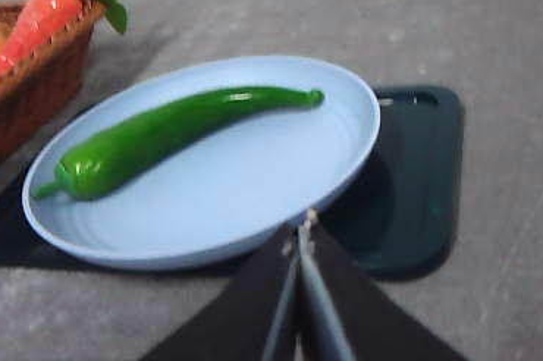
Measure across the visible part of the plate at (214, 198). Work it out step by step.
Real span ≈ 18.9 cm
Opposite edges: (27, 216), (377, 111)
Apparent span = √((377 - 27)² + (216 - 111)²) = 365 px
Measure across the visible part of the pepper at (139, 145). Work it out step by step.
Real span ≈ 15.3 cm
Opposite edges: (34, 190), (279, 88)
Apparent span = √((279 - 34)² + (190 - 88)²) = 265 px
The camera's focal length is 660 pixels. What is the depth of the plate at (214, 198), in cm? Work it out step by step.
Depth = focal length · real span / apparent span = 660 · 18.9 / 365 = 34.2 cm
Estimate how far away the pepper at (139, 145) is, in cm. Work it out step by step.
Depth = focal length · real span / apparent span = 660 · 15.3 / 265 = 38.1 cm
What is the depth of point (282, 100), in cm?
41.3
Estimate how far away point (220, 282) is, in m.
0.312
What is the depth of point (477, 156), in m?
0.356
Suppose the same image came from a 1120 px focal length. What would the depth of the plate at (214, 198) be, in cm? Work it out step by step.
Depth = focal length · real span / apparent span = 1120 · 18.9 / 365 = 58.0 cm
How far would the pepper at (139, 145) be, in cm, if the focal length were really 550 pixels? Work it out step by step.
Depth = focal length · real span / apparent span = 550 · 15.3 / 265 = 31.8 cm
